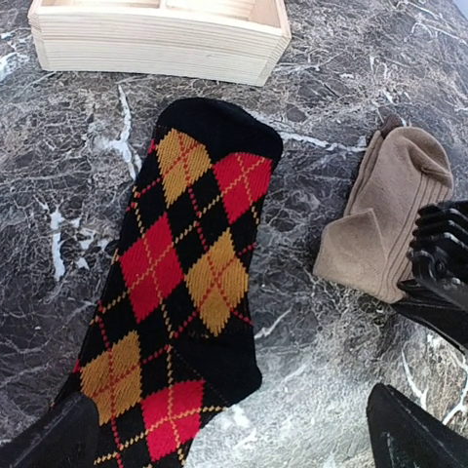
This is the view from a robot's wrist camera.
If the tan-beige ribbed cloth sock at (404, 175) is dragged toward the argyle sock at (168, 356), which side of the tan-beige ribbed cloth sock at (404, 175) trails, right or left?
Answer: right
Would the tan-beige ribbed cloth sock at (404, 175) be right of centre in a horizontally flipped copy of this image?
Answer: no
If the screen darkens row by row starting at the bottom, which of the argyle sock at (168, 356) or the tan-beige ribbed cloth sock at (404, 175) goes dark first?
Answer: the argyle sock
